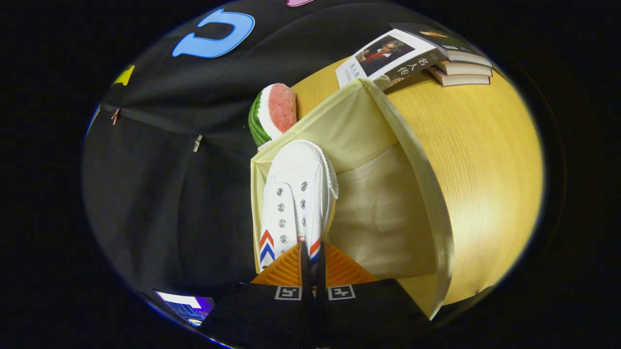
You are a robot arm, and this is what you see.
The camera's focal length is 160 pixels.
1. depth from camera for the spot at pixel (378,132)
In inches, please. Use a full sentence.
The range from the camera to the spot at pixel (378,132) is 7.7 inches.
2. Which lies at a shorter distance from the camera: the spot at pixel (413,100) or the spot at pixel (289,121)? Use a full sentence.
When the spot at pixel (413,100) and the spot at pixel (289,121) are compared by distance to the camera, the closer is the spot at pixel (413,100).
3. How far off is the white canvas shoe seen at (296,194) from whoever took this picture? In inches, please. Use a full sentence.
Measured from the camera, the white canvas shoe seen at (296,194) is 6.0 inches away.
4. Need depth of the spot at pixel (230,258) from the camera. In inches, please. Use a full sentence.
The spot at pixel (230,258) appears at a camera distance of 29.0 inches.
